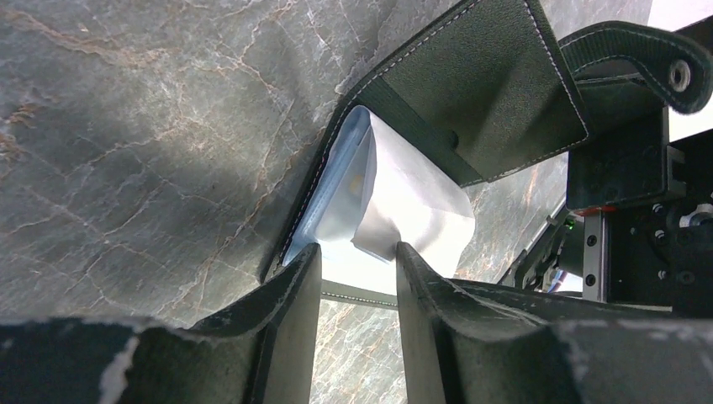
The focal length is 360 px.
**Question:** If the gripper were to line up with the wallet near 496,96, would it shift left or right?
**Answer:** right

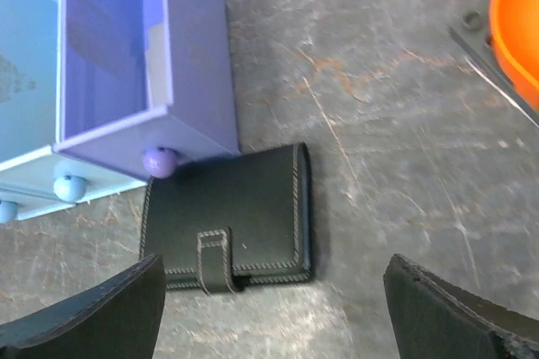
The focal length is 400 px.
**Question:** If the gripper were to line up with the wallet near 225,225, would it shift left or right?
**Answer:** left

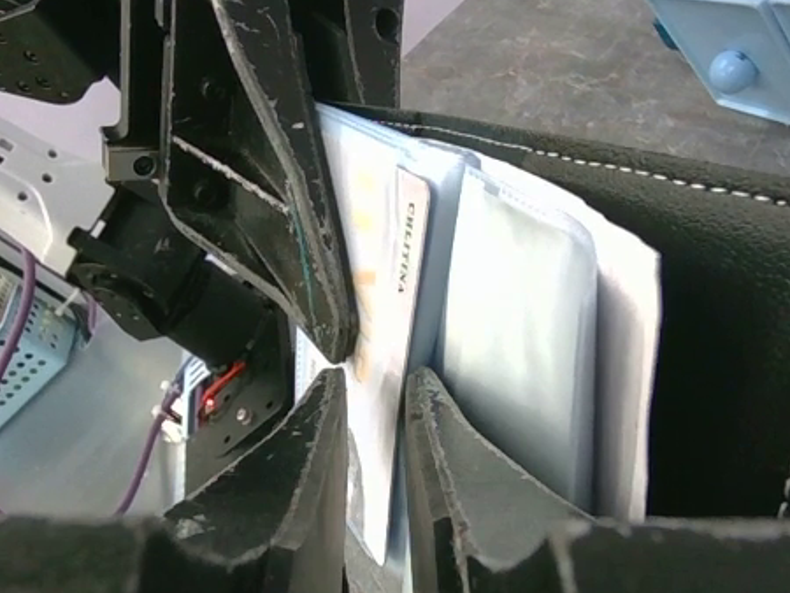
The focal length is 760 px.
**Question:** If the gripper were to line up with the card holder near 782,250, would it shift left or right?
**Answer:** right

